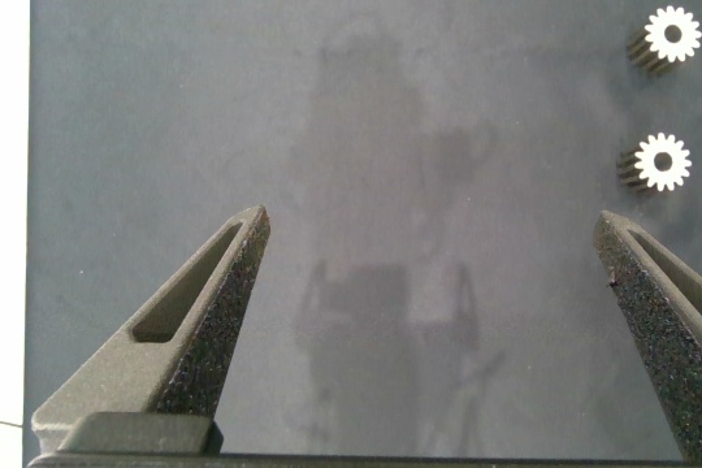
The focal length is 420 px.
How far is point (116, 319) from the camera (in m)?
0.30
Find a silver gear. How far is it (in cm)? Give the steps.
Pixel: (654, 164)
Edge pixels: (655, 137), (655, 185)
Apparent size = 185 − 137 = 48 px
Physical size ≈ 3.5 cm
Distance from the camera = focal length × physical size / apparent size = 420 × 3.5 / 48 = 30.6 cm
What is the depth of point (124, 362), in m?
0.07
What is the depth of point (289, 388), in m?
0.31
